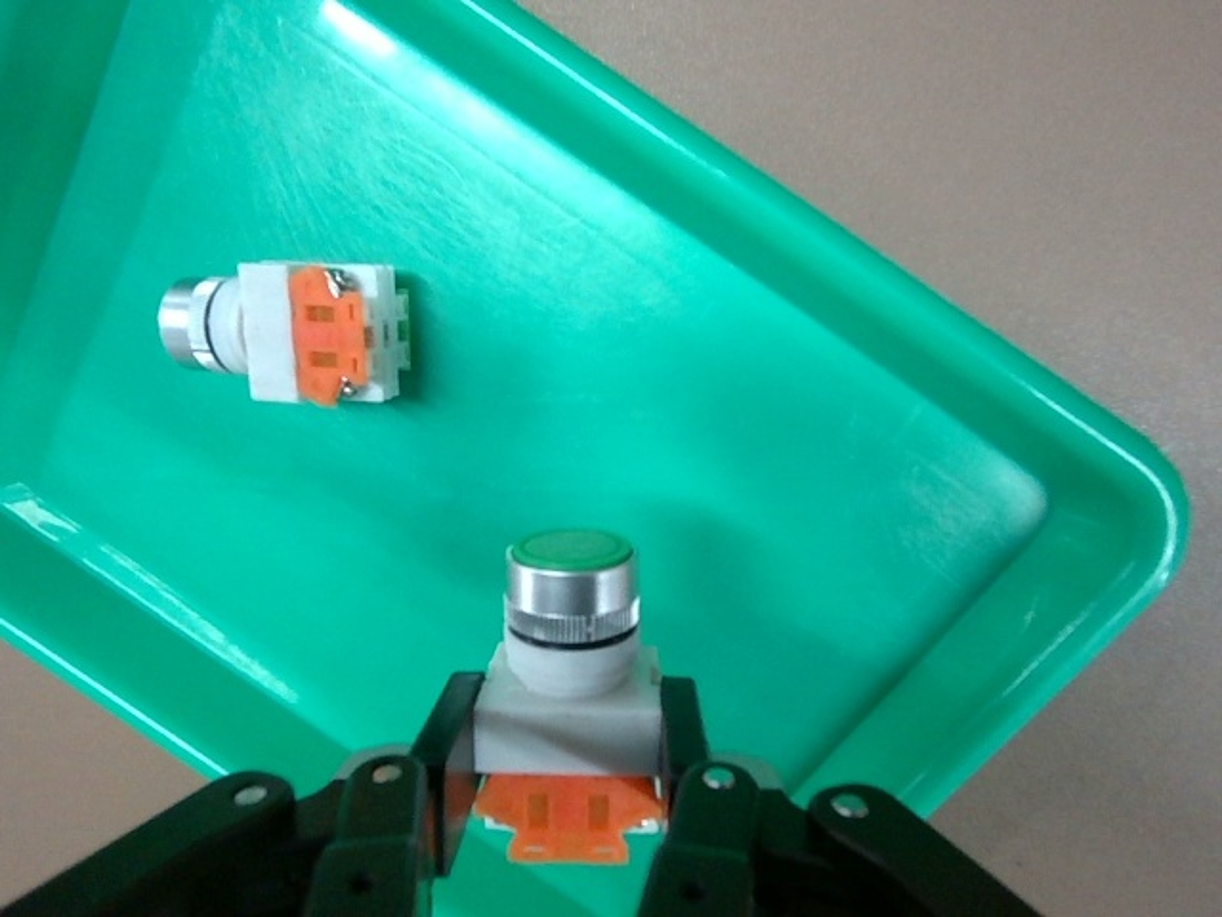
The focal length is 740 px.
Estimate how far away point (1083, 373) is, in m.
0.19
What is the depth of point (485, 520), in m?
0.23
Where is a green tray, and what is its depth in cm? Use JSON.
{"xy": [892, 530], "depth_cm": 21.3}
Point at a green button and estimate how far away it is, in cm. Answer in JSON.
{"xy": [575, 549], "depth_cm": 15.3}
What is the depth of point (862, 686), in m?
0.23
